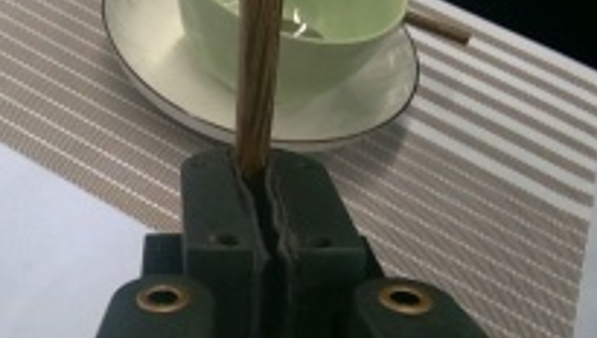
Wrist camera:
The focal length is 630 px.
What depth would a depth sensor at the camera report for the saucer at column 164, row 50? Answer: Approximately 352 mm.
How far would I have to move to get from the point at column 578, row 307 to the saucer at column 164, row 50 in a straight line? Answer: They're about 254 mm apart.
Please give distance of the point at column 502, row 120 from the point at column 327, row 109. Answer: ~127 mm
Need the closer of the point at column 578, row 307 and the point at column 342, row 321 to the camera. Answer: The point at column 342, row 321.
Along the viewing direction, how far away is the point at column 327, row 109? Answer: Somewhere near 356 mm.
